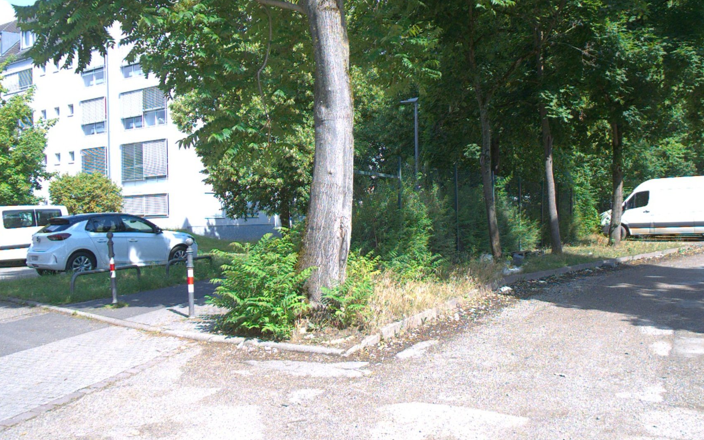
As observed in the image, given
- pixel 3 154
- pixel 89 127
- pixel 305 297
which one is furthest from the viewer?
pixel 89 127

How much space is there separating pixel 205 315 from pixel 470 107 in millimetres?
8531

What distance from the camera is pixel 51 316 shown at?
32.1 ft

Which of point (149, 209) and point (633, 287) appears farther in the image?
point (149, 209)

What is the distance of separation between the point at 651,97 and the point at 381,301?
15.1 meters

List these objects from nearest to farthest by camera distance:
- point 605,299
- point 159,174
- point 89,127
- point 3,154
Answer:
1. point 605,299
2. point 3,154
3. point 159,174
4. point 89,127

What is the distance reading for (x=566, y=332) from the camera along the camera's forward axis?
7.93 m

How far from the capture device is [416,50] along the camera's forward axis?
9164 mm

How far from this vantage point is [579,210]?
2863cm

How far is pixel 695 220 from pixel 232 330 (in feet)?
83.9

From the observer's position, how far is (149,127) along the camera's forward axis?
1622 inches

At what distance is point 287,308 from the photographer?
25.1 ft

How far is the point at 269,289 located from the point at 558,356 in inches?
129

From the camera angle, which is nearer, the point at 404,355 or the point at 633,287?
the point at 404,355

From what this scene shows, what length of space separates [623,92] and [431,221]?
30.6 feet

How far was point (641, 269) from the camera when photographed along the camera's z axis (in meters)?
14.9

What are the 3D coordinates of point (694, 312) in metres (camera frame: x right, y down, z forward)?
(4.71, 1.21, 9.18)

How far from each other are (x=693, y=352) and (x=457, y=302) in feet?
12.4

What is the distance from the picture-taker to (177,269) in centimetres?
1561

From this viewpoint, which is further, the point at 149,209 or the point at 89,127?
the point at 89,127

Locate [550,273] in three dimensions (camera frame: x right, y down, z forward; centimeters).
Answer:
(419, 108, 1410)

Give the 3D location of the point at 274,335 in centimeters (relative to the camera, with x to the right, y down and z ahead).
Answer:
(-88, 126, 760)

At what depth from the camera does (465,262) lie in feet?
40.4
